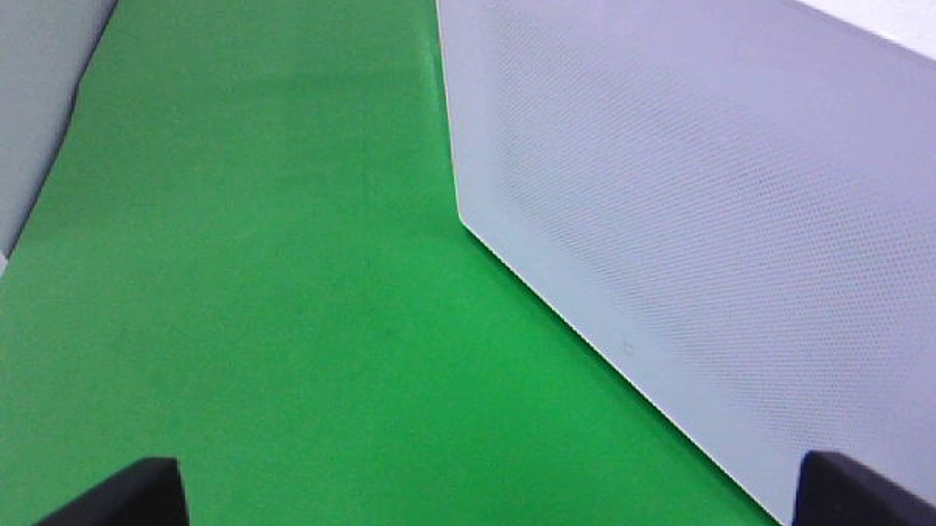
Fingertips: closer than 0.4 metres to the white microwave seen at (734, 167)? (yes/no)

yes

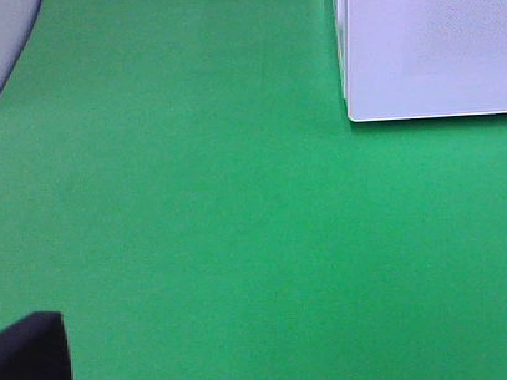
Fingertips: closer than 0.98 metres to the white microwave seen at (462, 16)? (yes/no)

yes

